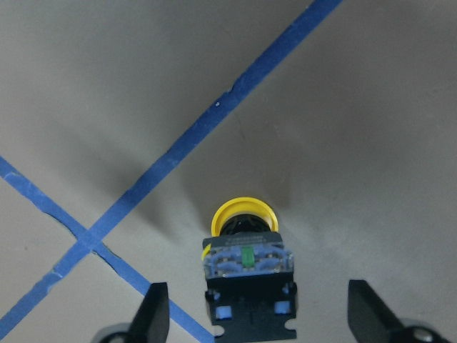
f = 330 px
In the gripper frame, the vertical correction needed to align with the yellow cap near (245, 205) is 1.4 inches up.
Along the gripper's pointing direction, the yellow cap near (245, 205) lies ahead of the fingertips by 1.3 inches.
